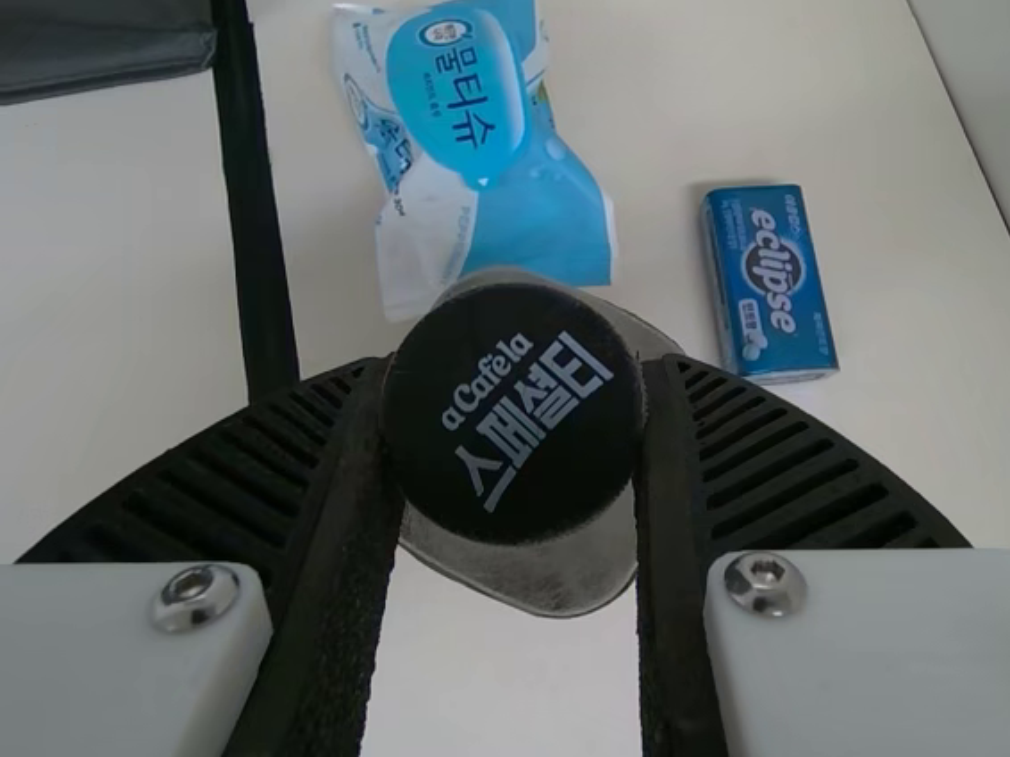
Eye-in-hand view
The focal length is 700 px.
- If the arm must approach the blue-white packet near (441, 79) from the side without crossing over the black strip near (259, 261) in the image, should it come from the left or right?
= right
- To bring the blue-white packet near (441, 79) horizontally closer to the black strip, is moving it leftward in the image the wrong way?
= no
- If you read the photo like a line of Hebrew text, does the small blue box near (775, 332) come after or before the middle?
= before
